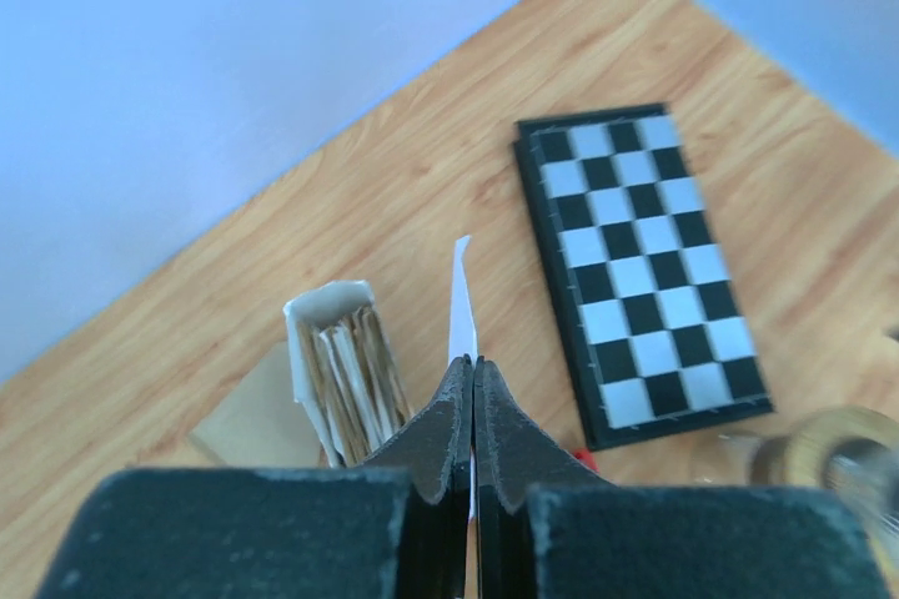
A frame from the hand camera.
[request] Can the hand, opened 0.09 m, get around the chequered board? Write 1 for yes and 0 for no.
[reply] 0
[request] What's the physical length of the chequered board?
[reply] About 0.310 m.
